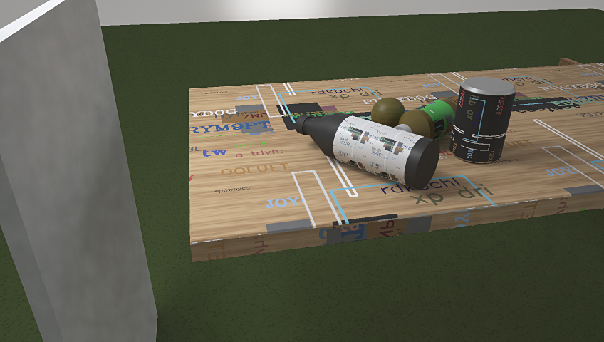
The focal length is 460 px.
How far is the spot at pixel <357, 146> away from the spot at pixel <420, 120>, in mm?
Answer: 129mm
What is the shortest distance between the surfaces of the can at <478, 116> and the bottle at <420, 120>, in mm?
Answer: 13mm
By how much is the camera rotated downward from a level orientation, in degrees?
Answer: 28°
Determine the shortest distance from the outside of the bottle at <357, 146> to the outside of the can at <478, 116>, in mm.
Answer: 71mm
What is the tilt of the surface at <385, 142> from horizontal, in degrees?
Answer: 41°
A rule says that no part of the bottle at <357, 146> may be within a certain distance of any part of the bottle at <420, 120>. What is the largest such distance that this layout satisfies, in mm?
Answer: 31mm
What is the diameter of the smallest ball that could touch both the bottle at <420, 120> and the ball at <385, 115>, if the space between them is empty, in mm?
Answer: 9mm
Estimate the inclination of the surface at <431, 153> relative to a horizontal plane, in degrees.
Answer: 90°
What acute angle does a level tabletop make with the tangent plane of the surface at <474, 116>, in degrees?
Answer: 90°
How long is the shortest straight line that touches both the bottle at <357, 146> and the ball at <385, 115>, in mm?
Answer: 71mm
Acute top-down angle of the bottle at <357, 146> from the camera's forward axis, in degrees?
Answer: 50°
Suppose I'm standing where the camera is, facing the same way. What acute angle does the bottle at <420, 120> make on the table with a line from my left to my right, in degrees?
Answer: 42°
